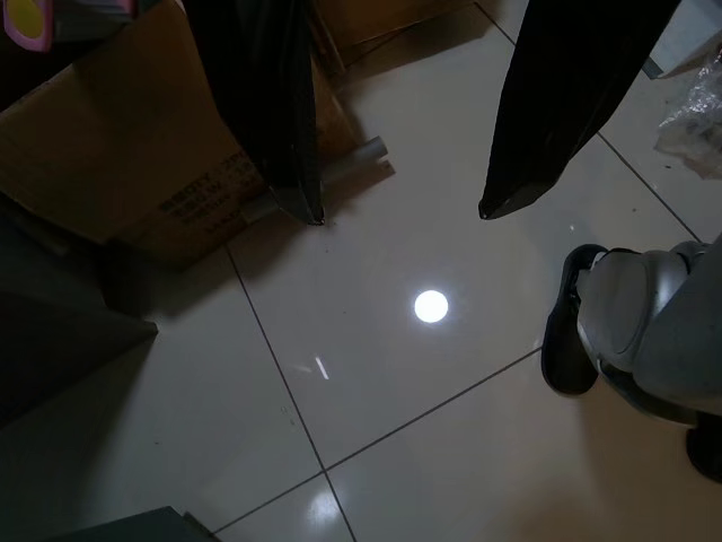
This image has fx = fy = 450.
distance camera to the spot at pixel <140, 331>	693 millimeters.
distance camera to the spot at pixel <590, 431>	536 millimeters.
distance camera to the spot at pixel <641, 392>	284 millimeters.
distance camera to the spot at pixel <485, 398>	575 millimeters.
